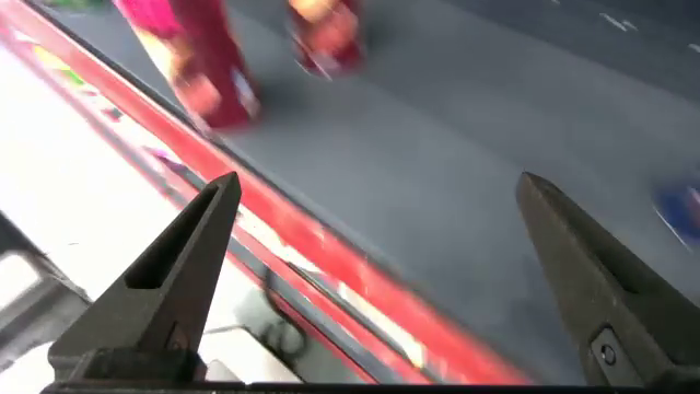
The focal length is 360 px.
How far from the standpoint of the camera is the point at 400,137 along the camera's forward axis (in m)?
0.301

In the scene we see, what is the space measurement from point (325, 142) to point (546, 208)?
217 mm

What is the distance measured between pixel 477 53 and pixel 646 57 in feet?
0.485

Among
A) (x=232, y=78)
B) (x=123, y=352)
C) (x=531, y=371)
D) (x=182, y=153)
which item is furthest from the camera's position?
(x=182, y=153)

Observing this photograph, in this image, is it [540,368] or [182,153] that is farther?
[182,153]

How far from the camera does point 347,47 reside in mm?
331

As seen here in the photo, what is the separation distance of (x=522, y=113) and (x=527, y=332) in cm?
18.4

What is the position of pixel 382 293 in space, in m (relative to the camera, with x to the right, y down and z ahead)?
(0.024, 0.068, 0.251)

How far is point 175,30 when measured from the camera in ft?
0.720

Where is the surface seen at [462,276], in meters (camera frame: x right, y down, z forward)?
(0.077, 0.054, 0.241)

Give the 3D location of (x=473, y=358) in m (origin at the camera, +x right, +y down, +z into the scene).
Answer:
(0.080, 0.103, 0.227)

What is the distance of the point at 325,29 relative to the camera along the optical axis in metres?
0.311

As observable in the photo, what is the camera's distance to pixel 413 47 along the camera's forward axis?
0.356 meters

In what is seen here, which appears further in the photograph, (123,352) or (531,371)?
(531,371)

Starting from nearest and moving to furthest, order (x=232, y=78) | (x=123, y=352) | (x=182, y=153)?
(x=123, y=352)
(x=232, y=78)
(x=182, y=153)

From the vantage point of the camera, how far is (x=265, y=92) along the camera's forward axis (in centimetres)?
33.4

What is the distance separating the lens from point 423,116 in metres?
0.312

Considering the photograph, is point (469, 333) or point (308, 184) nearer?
point (469, 333)

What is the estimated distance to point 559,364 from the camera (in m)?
0.213

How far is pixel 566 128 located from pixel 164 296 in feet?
1.075

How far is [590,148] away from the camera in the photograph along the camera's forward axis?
292mm

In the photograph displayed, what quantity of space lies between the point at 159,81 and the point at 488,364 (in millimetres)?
369

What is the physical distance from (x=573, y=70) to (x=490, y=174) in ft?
0.507
